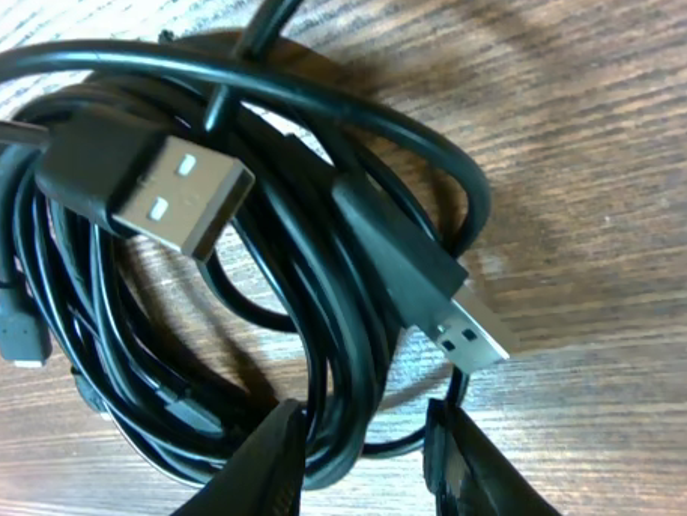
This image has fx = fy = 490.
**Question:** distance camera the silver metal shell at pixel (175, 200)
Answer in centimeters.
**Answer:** 6.5 centimeters.

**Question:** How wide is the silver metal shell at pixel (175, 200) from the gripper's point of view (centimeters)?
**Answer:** 1.3 centimeters.

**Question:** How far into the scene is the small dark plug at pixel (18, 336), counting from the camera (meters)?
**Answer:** 0.130 meters.

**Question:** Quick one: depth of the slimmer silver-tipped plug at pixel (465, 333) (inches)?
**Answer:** 3.1 inches.

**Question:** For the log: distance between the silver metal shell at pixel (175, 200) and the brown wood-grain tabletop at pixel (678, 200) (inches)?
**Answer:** 3.0 inches.

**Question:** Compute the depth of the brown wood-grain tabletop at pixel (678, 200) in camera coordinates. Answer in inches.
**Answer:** 3.0 inches.

